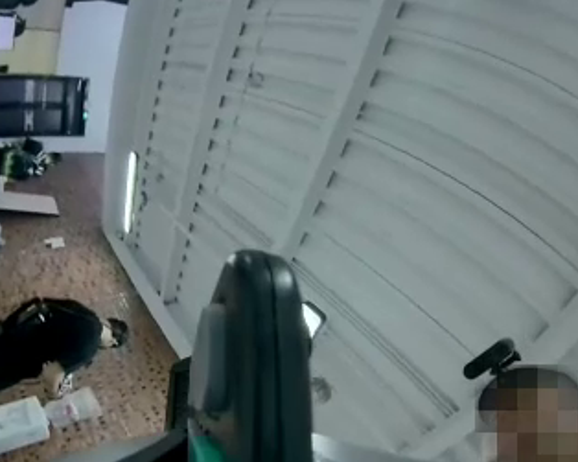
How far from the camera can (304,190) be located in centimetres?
202.6

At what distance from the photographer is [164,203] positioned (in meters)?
3.633

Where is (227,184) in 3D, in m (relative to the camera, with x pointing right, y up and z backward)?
(-0.606, 0.478, -2.814)

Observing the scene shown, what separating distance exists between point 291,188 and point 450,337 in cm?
154.9

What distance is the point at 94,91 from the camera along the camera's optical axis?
6.548 metres

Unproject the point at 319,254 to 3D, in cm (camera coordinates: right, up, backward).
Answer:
(23.6, -18.0, -219.3)

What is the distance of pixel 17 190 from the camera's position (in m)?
4.215

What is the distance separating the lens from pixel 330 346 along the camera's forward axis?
2137 millimetres

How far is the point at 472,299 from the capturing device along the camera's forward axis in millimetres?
1548

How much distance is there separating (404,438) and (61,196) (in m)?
6.921

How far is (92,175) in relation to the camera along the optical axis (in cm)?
621.9

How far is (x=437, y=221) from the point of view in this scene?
1.682 m

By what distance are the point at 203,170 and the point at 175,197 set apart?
0.693 m

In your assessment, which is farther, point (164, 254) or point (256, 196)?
point (164, 254)

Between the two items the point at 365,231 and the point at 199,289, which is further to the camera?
the point at 199,289

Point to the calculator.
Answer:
(249, 354)

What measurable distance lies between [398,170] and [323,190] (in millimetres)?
546

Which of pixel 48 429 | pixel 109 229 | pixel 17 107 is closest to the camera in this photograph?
pixel 48 429
